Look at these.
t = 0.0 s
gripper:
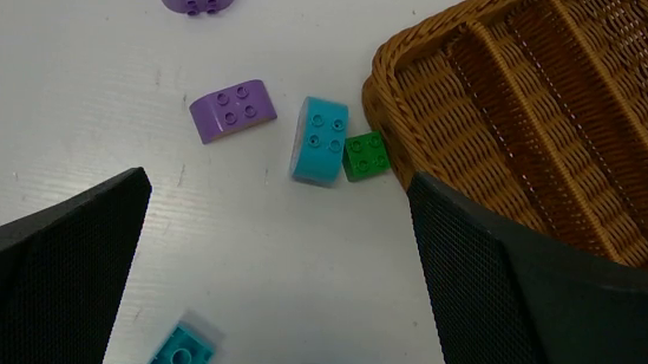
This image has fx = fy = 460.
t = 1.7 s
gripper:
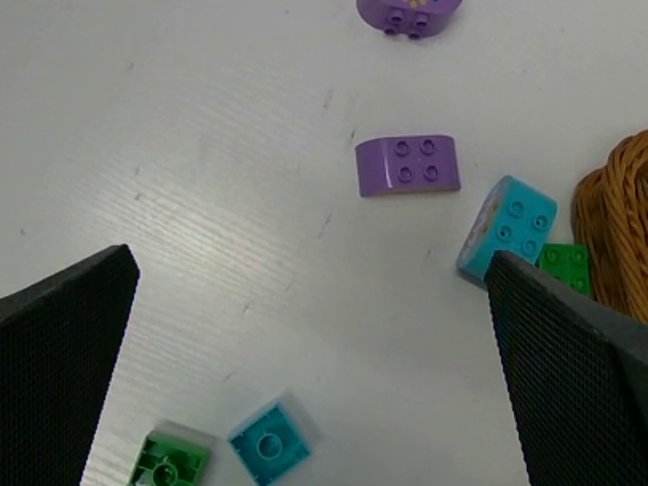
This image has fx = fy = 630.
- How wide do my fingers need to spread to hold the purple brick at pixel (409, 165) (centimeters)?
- Around 3.3 cm
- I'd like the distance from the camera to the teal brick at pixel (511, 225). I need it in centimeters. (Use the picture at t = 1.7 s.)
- Around 34.8 cm
